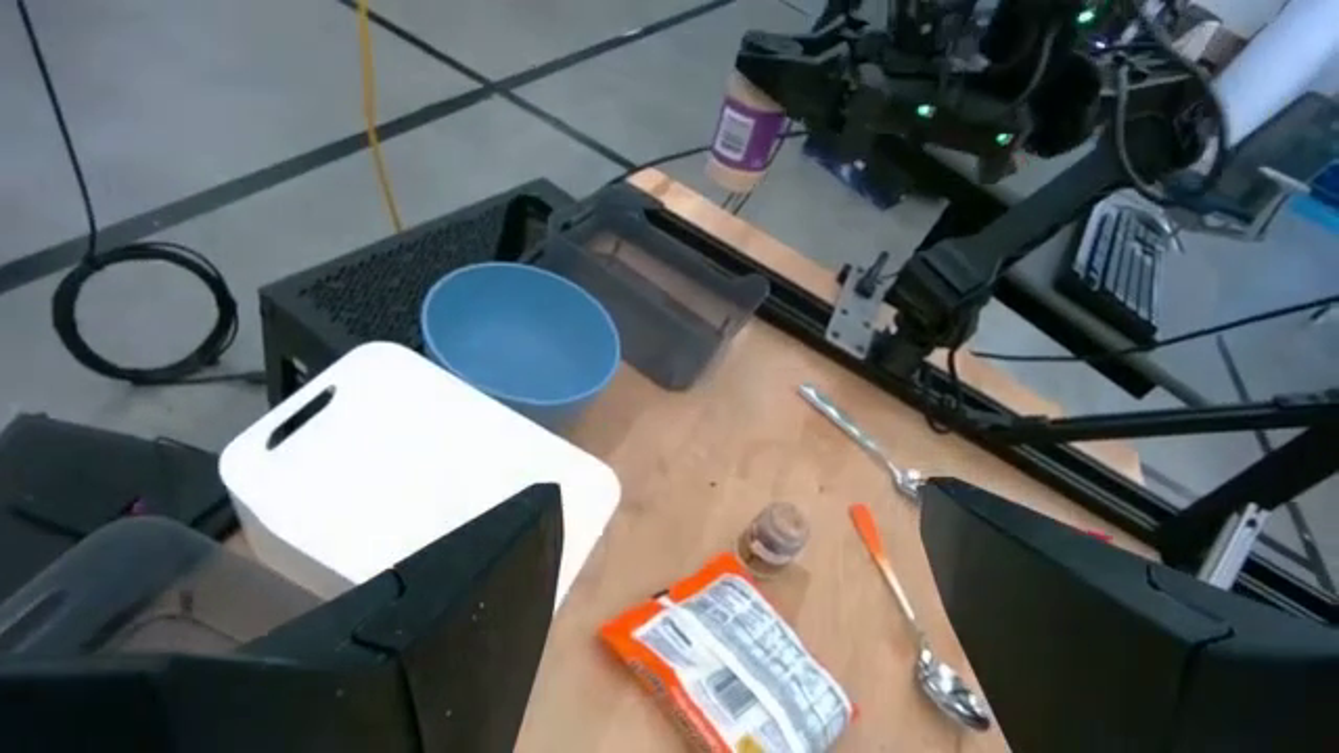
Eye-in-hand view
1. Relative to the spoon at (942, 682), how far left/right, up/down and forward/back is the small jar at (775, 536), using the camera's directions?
12.8 cm left; 11.4 cm up; 1.3 cm back
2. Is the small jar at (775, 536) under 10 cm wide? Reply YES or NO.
YES
